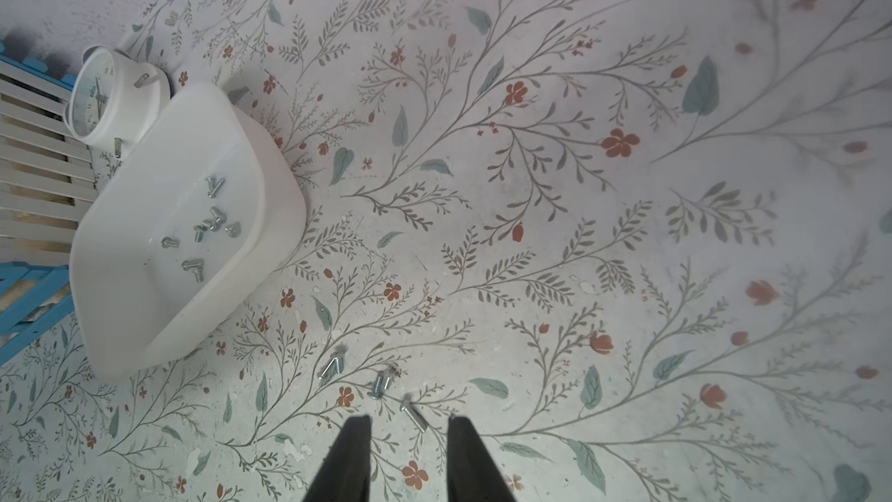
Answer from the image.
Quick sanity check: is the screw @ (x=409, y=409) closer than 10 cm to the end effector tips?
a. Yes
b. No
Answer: b
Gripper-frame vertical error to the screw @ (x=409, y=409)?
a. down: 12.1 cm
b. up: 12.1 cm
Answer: a
